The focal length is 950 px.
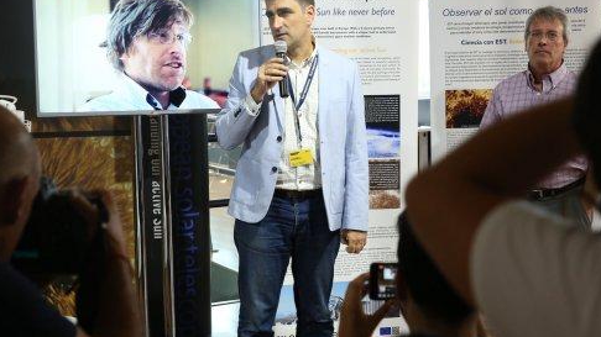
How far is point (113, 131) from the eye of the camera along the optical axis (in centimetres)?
475

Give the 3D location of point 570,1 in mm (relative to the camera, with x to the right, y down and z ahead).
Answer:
(1450, -896, 5044)

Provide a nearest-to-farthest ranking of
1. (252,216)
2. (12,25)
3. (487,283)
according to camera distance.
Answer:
(487,283) < (252,216) < (12,25)

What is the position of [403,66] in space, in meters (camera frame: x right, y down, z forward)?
(0.52, -0.52, 4.76)

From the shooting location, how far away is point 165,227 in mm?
4407

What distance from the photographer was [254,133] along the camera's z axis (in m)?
3.88

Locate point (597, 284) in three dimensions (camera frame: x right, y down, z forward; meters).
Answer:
(0.25, 0.10, 0.78)

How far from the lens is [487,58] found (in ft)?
16.4

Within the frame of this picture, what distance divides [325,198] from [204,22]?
1.02m

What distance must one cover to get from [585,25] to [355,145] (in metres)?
1.82

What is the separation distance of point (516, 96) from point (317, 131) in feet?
4.49

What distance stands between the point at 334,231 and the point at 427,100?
3.33 metres

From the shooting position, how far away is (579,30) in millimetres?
5066

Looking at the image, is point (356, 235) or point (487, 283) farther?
point (356, 235)

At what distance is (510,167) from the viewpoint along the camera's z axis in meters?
0.89

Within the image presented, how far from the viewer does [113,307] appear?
1742 mm

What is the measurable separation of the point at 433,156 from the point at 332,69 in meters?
1.49

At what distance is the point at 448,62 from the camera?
5.01 meters

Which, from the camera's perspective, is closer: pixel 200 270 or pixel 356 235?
pixel 356 235

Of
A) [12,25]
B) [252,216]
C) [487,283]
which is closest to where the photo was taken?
[487,283]

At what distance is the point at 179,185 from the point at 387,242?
1.10 m

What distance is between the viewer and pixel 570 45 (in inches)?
200
